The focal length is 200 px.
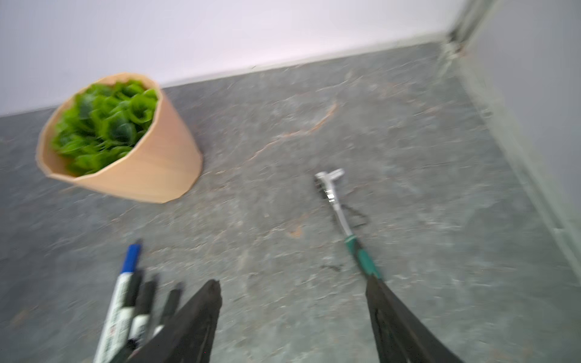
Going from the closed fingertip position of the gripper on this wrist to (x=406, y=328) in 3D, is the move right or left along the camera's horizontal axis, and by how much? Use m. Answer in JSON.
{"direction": "right", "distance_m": 0.038}

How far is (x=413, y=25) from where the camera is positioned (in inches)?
15.43

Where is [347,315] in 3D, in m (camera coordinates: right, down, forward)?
(0.060, 0.149, 0.230)

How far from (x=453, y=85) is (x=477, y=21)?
142 millimetres

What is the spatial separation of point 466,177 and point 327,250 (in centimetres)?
21.1

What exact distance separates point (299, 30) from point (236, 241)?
14.10 inches

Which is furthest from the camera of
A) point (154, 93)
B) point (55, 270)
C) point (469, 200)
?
point (55, 270)

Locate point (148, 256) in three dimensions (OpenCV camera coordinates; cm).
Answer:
(-20.2, 10.7, 28.2)

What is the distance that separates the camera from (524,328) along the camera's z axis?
0.210m

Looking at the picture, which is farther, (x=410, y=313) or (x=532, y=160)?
(x=532, y=160)

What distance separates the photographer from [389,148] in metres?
0.307

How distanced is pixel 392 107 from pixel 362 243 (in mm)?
215

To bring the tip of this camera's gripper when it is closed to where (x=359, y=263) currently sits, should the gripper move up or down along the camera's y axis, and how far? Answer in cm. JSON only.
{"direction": "down", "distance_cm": 4.4}

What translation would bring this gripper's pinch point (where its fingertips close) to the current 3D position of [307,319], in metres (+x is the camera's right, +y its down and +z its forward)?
(0.016, 0.104, 0.138)

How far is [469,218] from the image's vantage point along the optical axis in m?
0.257

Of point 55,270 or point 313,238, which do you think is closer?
point 313,238

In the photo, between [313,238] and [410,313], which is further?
[313,238]

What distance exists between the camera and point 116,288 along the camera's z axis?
270 mm

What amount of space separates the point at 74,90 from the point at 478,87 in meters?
0.774

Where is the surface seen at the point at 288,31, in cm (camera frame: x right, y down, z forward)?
(-1.1, -24.6, 37.5)

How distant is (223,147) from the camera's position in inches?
13.44

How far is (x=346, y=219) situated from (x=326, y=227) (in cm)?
2.9

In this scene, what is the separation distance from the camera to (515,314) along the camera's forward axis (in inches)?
8.46

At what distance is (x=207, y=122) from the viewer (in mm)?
368

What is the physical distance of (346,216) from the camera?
0.273 metres

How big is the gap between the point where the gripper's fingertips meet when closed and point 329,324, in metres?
0.176

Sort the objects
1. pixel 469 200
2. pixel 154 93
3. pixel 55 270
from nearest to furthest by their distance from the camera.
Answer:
pixel 154 93, pixel 469 200, pixel 55 270
